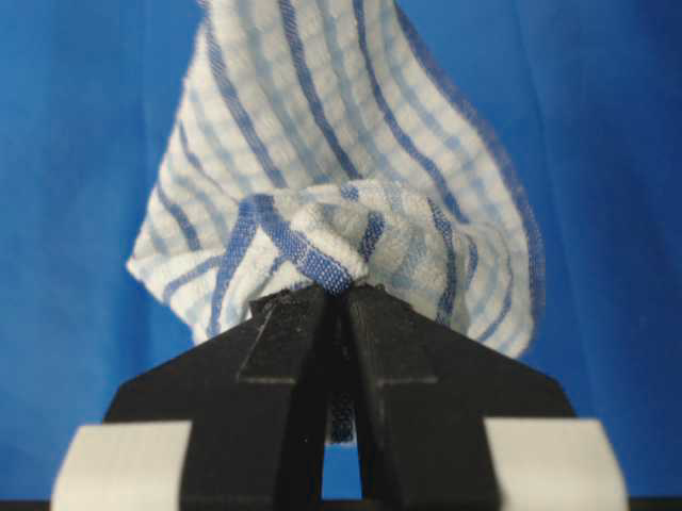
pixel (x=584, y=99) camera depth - 45.3 centimetres.
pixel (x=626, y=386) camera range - 41.6 centimetres.
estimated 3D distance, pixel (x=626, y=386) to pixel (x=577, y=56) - 21.6 centimetres.
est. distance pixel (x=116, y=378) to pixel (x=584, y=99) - 35.2 centimetres.
